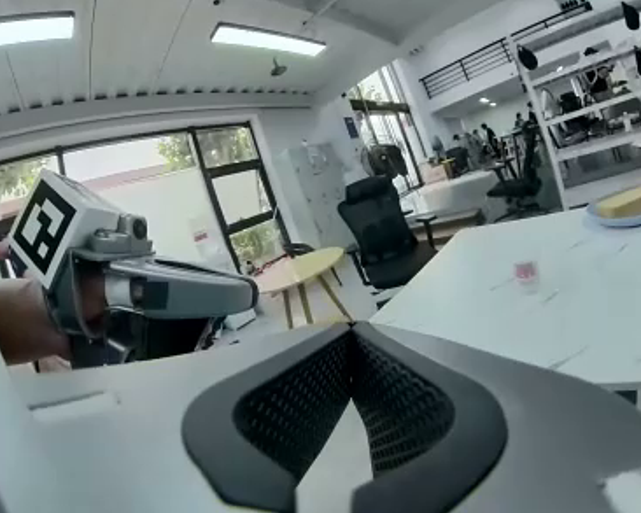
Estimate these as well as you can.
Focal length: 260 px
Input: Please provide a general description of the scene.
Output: The photo shows a bright indoor workspace with white surfaces, large windows, desks and shelving. Dark gripper jaws occupy the foreground, while a second grey device bearing a square marker is held at the left. Office chairs stand further back, and people are visible in the distance at the right.
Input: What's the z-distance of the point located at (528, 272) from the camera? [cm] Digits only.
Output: 43
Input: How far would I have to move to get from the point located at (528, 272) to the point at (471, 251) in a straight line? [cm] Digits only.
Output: 34
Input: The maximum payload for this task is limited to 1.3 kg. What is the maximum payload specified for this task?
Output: The maximum payload specified for this task is 1.3 kg.
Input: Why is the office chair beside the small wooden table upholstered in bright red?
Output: The office chair beside the small wooden table is black, not bright red.
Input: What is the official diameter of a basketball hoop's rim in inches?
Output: The official inside diameter of a basketball hoop's rim is 18 inches.
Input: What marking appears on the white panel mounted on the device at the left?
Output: A black-and-white square fiducial-style marker
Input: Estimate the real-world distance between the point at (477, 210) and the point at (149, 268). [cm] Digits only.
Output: 359
